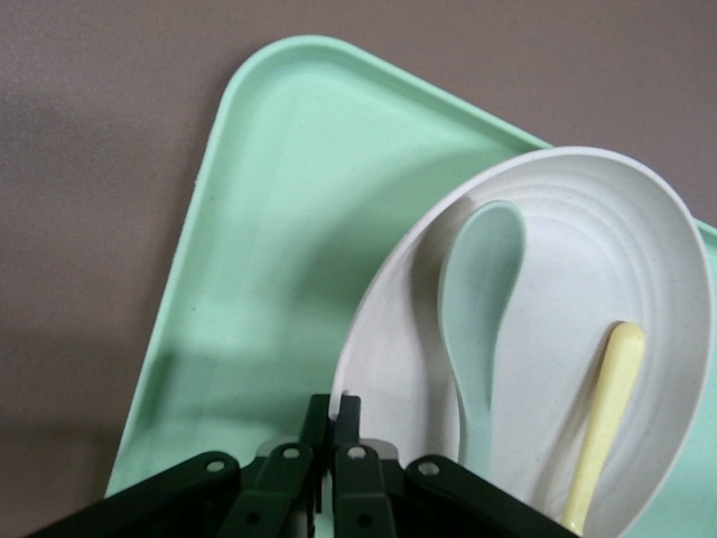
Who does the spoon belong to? Can't tell from the photo
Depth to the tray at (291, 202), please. 16.0 centimeters
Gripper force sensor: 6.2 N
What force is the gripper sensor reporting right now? The gripper force sensor reads 6.2 N.
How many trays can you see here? One tray
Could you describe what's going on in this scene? A white plate rests on a mint green tray on a brownish surface, holding a pale blue-green spoon and a yellow utensil-like handle. A black gripper reaches in from the bottom, with its fingertips at the plate's rim.
